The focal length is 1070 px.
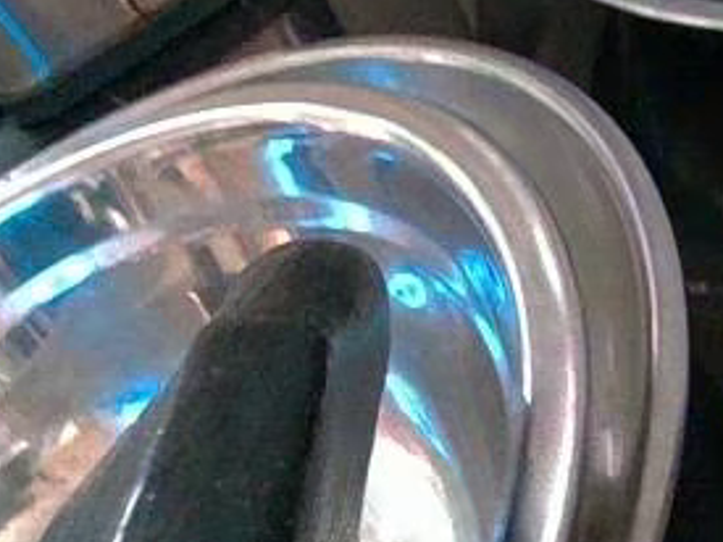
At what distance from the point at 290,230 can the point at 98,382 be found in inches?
1.77

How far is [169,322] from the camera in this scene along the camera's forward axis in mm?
181

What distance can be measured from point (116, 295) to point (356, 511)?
109mm

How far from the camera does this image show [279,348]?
0.245 ft

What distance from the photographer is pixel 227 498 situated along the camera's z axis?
0.06 meters

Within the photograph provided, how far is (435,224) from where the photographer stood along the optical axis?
14.4cm

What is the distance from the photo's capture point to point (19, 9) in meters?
0.30

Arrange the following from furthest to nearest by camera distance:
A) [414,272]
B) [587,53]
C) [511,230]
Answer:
[587,53], [414,272], [511,230]

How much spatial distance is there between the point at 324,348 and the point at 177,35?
0.858 feet

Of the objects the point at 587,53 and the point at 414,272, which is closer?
the point at 414,272

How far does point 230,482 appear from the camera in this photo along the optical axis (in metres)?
0.06

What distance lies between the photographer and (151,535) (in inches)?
2.44

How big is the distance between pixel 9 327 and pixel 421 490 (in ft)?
0.28

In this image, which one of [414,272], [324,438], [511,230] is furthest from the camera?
[414,272]

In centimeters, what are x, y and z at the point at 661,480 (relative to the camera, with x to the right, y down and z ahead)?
(2.7, 1.9, 9.3)

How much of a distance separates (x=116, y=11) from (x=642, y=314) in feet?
0.80

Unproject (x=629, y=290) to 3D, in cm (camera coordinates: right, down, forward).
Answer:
(2.9, 0.2, 11.1)

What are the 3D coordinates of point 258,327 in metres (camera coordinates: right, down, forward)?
(-0.007, 0.004, 0.077)

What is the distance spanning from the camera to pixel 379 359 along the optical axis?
96 millimetres

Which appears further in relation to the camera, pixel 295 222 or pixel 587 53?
pixel 587 53

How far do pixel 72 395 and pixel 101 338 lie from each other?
0.037ft

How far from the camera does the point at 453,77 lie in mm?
151
